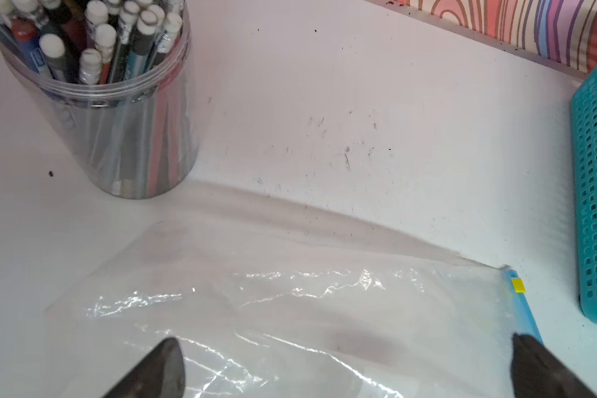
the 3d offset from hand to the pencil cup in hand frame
12.2 centimeters to the left, 0.6 centimeters up, 12.6 centimeters forward
